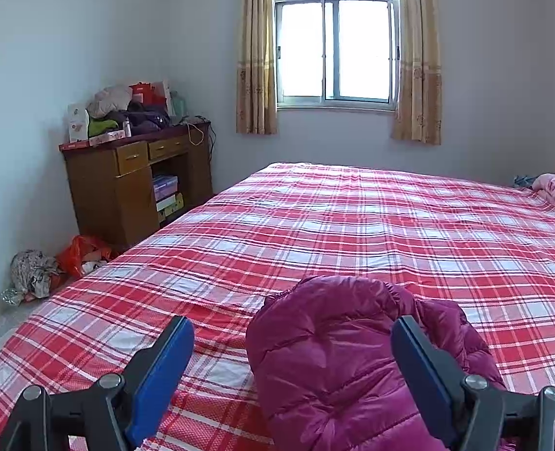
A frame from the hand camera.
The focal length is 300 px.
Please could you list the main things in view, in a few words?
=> Bed, purple padded jacket, desk, window, curtains, bags, gripper fingers
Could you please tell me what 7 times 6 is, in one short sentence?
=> Seven times six is 42.
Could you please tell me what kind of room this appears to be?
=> It appears to be a bedroom.
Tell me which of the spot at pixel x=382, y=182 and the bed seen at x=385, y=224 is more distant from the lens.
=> the spot at pixel x=382, y=182
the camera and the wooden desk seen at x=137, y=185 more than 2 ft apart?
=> yes
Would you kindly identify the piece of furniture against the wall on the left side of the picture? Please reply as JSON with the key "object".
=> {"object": "wooden desk"}
